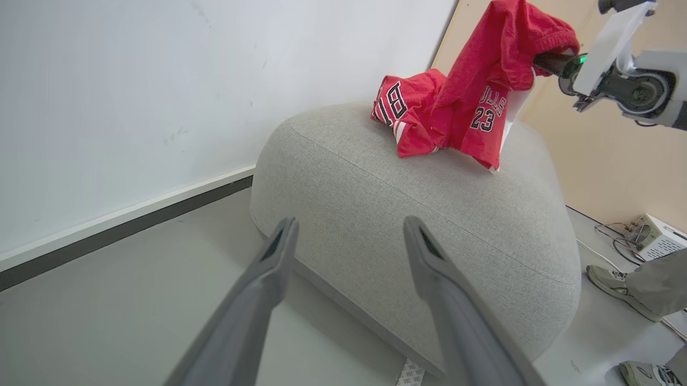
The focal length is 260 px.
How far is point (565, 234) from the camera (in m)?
0.386
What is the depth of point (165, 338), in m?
0.426
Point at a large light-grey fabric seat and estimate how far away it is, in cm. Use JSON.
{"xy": [335, 180], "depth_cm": 40.2}
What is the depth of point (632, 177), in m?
1.207
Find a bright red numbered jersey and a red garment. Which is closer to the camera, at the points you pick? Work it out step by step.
Bright red numbered jersey: pixel (406, 97), depth ≈ 42.5 cm
Red garment: pixel (516, 32), depth ≈ 31.9 cm
Depths: 31.9 < 42.5
Closer to the camera: red garment
